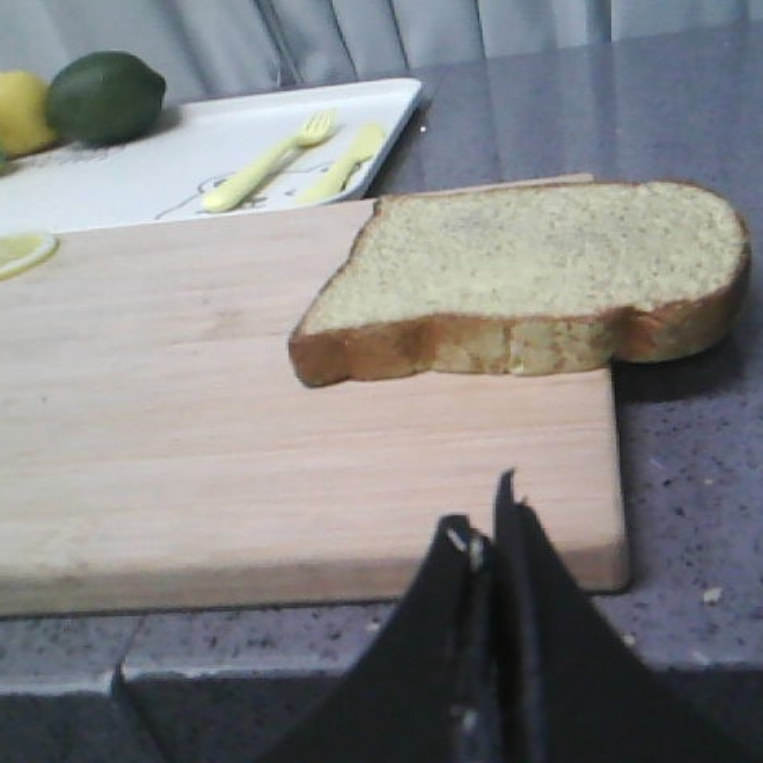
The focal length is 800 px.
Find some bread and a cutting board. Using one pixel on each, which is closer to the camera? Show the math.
Bread: pixel (550, 277), depth: about 25.9 cm
Cutting board: pixel (150, 462), depth: about 23.5 cm
Depths: 23.5 < 25.9
Closer: cutting board
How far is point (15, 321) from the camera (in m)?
0.336
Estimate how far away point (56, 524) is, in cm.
21.8
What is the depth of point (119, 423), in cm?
25.6
